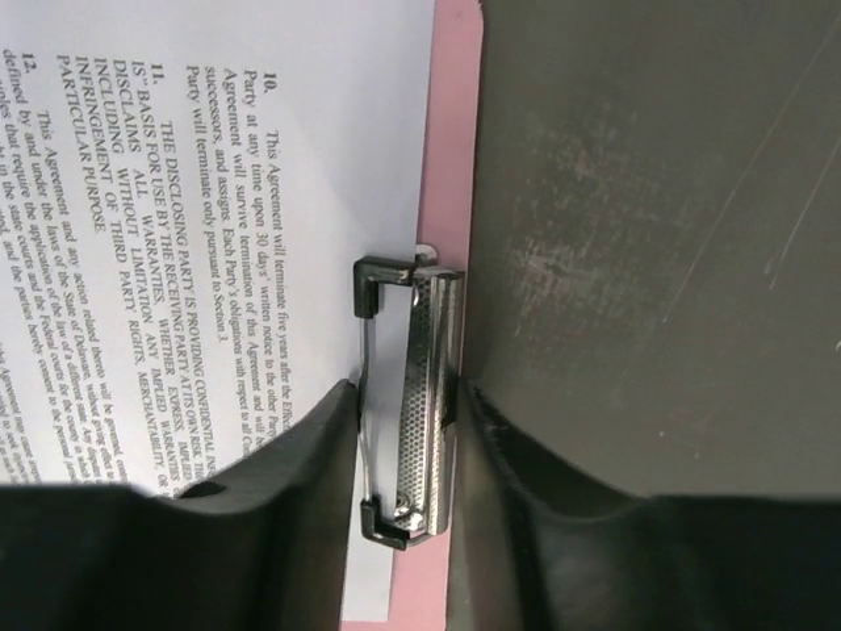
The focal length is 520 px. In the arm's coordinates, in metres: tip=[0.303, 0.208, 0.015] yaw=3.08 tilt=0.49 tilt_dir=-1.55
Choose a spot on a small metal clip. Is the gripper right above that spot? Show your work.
Small metal clip: at (427, 437)
Spot straight below the gripper: (407, 389)
Offset right in the image ~ 0.007 m
Offset up in the image ~ -0.013 m
Image right, in the arm's axes = (cos(yaw), sin(yaw)) = (cos(3.08), sin(3.08)) = (-0.998, 0.062)
Image up, in the arm's axes = (-sin(yaw), cos(yaw)) = (-0.062, -0.998)
Move = offset right * image right + offset up * image up = 0.007 * (-0.998, 0.062) + (-0.013) * (-0.062, -0.998) = (-0.006, 0.013) m
Target = tip + move = (0.303, 0.208) + (-0.006, 0.013) = (0.297, 0.221) m
Length of the move = sqrt((-0.006)**2 + 0.013**2) = 0.014 m
Lined up (within 0.02 m)? 0.014 < 0.02, so yes
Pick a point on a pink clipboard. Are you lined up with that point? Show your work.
Pink clipboard: at (418, 581)
Spot straight below the gripper: (407, 389)
Offset right in the image ~ 0.004 m
Offset up in the image ~ -0.081 m
Image right, in the arm's axes = (cos(yaw), sin(yaw)) = (cos(3.08), sin(3.08)) = (-0.998, 0.062)
Image up, in the arm's axes = (-sin(yaw), cos(yaw)) = (-0.062, -0.998)
Move = offset right * image right + offset up * image up = 0.004 * (-0.998, 0.062) + (-0.081) * (-0.062, -0.998) = (0.001, 0.081) m
Target = tip + move = (0.303, 0.208) + (0.001, 0.081) = (0.304, 0.289) m
Length of the move = sqrt(0.001**2 + 0.081**2) = 0.081 m
Lined up (within 0.02 m)? 0.081 >= 0.02, so no
